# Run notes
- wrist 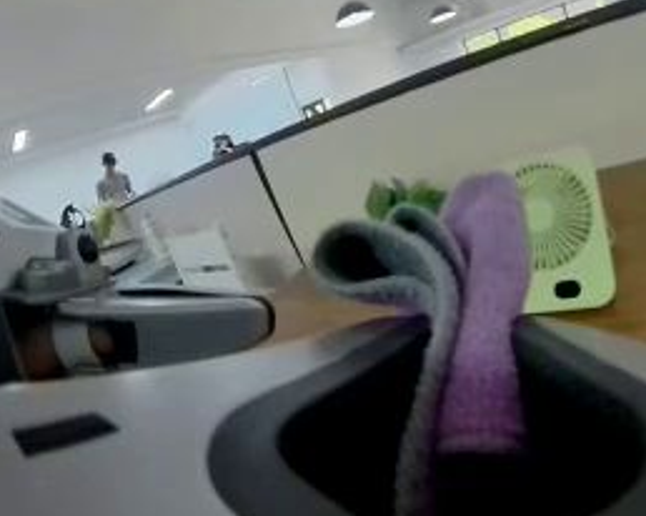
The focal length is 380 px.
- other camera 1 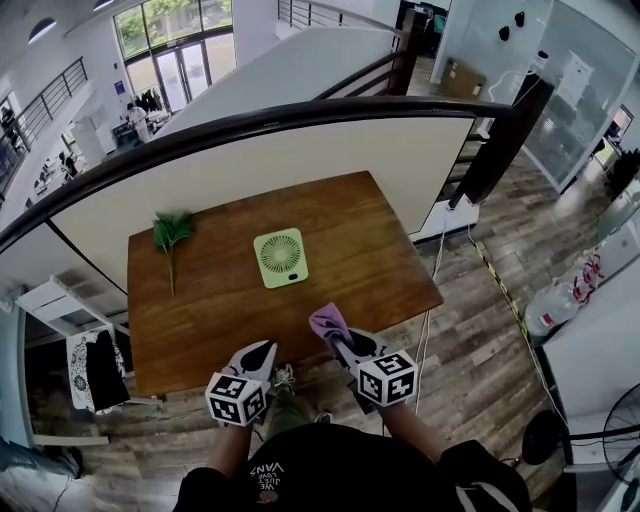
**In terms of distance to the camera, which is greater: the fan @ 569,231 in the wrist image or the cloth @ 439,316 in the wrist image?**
the fan

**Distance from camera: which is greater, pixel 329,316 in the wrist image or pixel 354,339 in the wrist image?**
pixel 329,316 in the wrist image

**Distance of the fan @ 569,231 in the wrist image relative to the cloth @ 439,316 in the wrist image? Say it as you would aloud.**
thirty-one centimetres

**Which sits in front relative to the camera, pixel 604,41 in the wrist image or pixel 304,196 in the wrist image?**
pixel 604,41 in the wrist image

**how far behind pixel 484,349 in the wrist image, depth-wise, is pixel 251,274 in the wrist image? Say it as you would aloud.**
one hundred thirty-four centimetres

